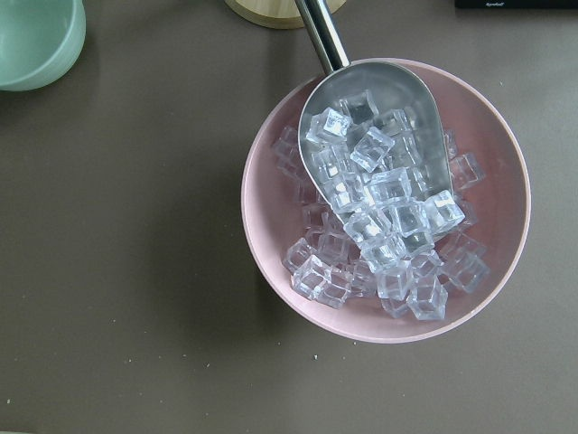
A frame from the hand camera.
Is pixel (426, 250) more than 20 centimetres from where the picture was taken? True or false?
True.
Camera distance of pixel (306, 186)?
36.0 centimetres.
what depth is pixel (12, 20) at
40.6 centimetres.
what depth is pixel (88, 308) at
39.0 centimetres.
